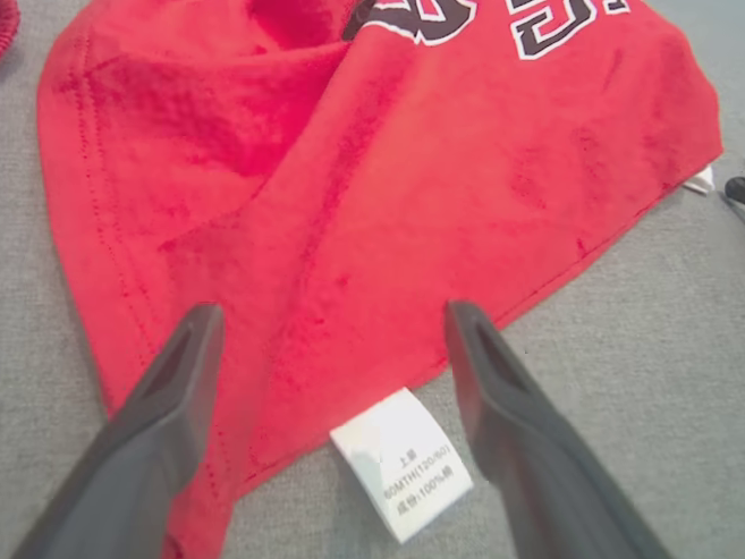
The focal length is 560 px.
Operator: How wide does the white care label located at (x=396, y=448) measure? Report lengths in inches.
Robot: 1 in
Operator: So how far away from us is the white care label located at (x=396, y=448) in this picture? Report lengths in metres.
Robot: 0.14 m
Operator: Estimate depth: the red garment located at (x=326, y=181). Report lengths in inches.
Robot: 7 in
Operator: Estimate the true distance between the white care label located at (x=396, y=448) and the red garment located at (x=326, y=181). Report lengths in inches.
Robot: 3 in
